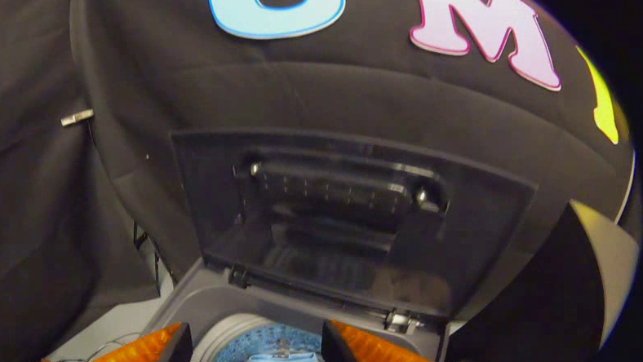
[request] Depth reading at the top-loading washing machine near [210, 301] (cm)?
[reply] Approximately 31.7 cm.
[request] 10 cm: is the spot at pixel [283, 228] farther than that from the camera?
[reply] Yes.
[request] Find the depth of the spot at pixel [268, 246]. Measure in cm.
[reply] The spot at pixel [268, 246] sits about 30.6 cm away.
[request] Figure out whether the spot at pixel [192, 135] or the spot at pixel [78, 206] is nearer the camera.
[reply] The spot at pixel [192, 135], it seems.
